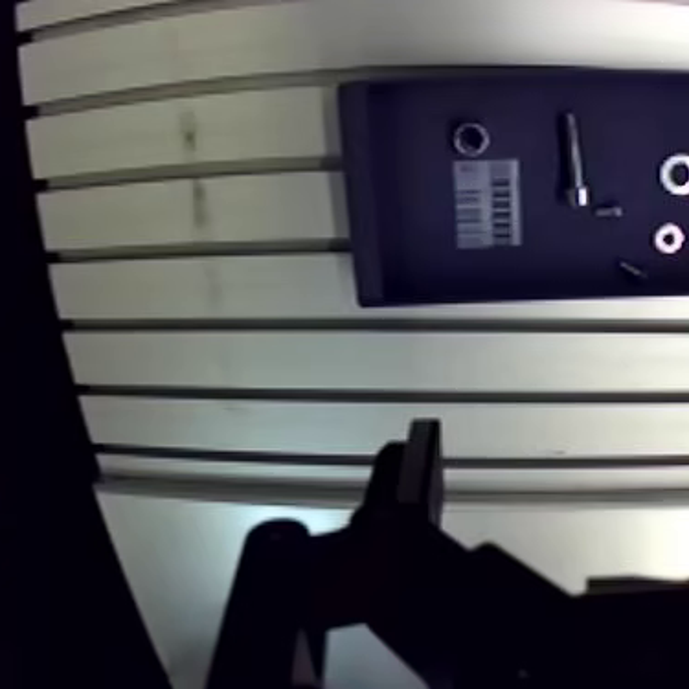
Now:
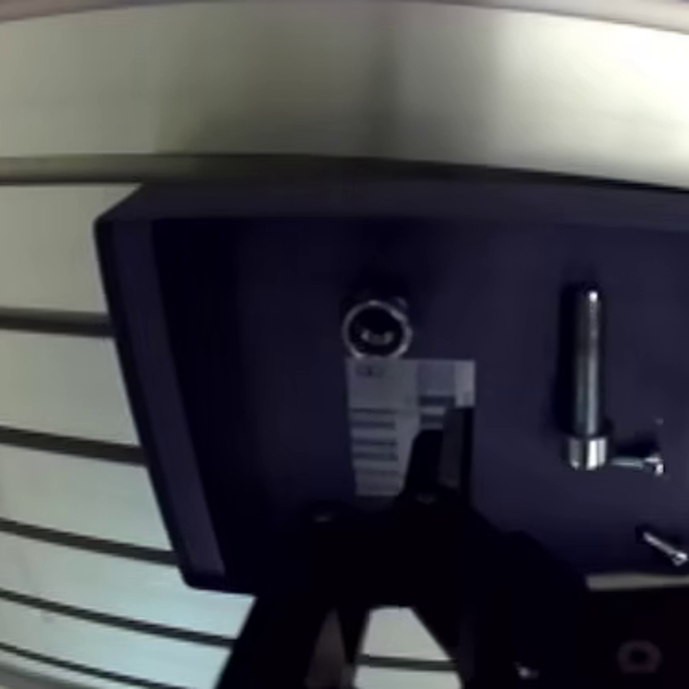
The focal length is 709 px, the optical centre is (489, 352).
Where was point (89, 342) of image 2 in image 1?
[307, 175]
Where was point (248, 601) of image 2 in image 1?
[386, 351]
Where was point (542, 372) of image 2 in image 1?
[552, 162]
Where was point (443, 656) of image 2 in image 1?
[512, 385]
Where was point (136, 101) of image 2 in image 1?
[344, 43]
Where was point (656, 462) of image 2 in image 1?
[617, 209]
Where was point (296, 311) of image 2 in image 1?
[428, 139]
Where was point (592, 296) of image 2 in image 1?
[571, 115]
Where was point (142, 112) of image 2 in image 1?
[347, 48]
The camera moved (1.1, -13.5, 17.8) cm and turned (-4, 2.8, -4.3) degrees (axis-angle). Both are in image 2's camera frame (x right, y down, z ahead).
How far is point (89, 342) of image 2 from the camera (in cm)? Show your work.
Match in image 1: (307, 175)
Lens distortion: too large to triangulate
Depth by eye ≈ 19.8 cm
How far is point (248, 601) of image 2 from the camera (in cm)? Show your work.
Match in image 1: (386, 351)
Lens distortion: too large to triangulate
Depth by eye ≈ 25.5 cm
